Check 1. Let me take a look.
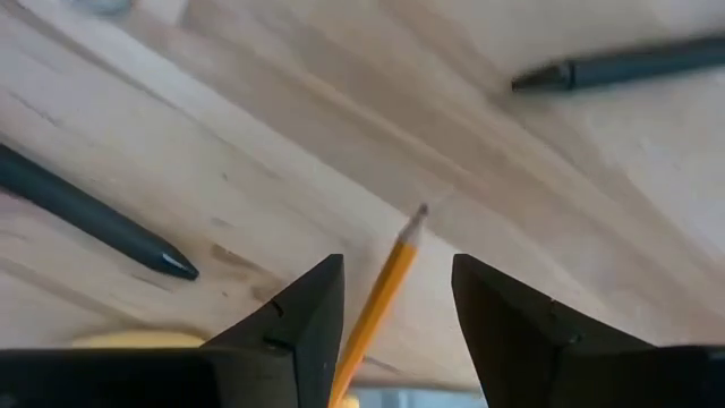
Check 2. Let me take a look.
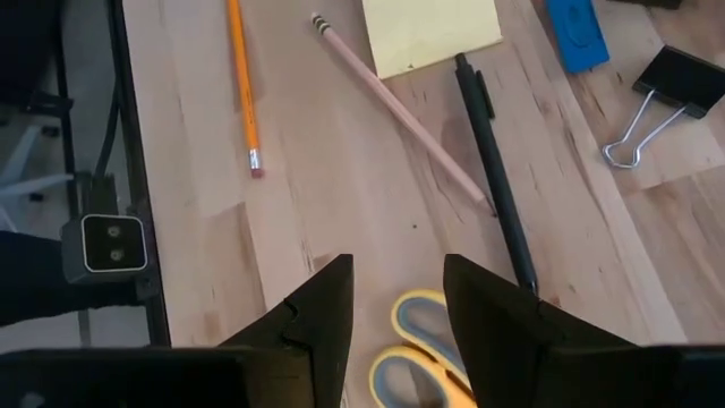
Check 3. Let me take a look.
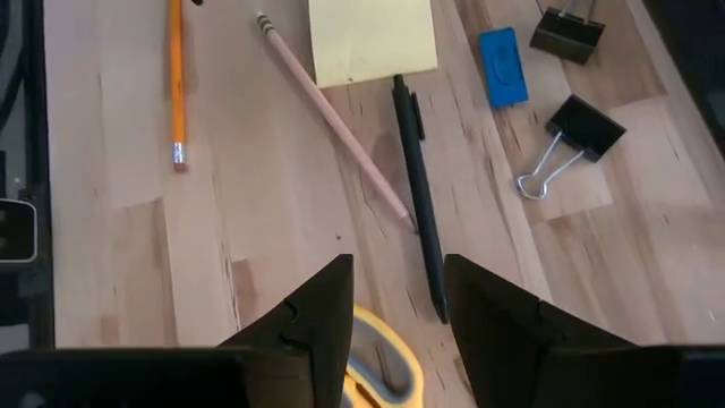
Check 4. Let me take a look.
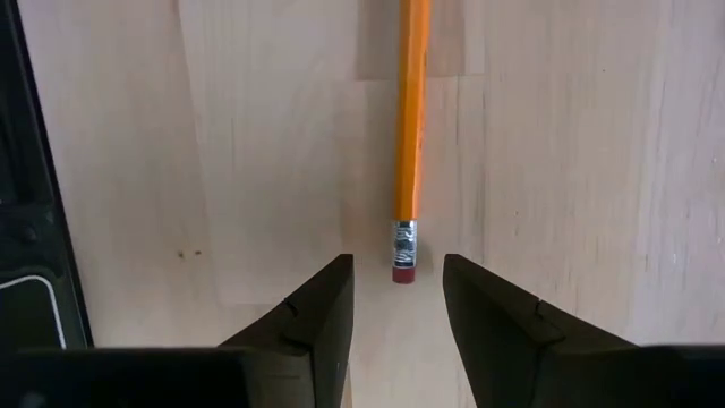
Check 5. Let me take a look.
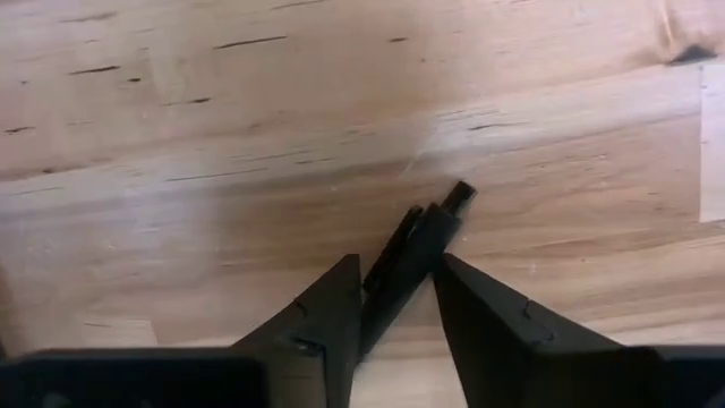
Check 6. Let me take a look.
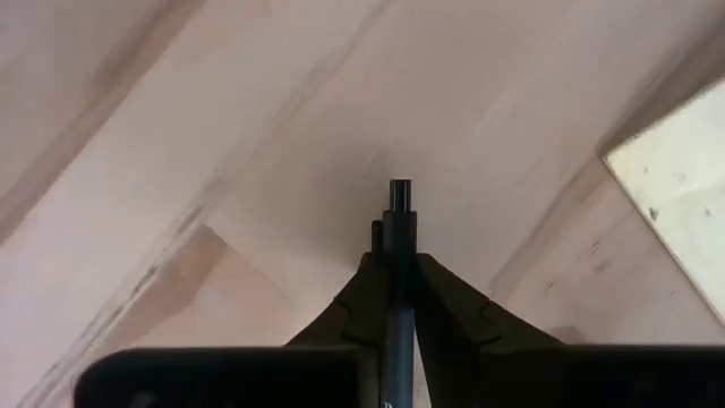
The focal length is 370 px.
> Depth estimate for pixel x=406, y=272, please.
8.9cm
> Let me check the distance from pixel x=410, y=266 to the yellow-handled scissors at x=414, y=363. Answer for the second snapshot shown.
5.4cm
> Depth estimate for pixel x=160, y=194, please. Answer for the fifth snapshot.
10.8cm
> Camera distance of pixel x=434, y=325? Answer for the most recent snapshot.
7.8cm
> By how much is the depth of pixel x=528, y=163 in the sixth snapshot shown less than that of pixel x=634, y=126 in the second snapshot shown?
9.2cm
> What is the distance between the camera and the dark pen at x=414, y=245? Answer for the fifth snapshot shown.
10.3cm
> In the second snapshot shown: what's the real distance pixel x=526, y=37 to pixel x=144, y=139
30.8cm
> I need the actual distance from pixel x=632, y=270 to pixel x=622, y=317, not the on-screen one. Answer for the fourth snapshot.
1.5cm
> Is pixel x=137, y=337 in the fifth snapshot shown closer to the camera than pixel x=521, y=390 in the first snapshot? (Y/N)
N
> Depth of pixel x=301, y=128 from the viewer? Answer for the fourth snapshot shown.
10.7cm
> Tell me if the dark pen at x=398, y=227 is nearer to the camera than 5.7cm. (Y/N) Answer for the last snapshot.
N
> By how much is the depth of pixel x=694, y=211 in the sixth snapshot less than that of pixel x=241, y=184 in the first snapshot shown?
2.7cm
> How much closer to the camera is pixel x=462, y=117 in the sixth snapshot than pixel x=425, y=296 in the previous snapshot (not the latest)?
2.1cm
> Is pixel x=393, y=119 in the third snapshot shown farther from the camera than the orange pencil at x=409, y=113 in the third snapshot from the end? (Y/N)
Y
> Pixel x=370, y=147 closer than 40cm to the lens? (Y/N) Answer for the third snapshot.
Y
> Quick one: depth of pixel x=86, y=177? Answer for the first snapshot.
11.4cm
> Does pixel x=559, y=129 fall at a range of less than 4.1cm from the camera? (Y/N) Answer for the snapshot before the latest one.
N
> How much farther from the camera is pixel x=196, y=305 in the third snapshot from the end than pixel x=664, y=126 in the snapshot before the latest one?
2.5cm
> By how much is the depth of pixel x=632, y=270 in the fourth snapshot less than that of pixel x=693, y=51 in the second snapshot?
6.7cm
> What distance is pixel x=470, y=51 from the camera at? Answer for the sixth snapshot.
8.7cm
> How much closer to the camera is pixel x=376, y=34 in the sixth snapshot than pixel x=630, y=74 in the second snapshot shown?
9.6cm
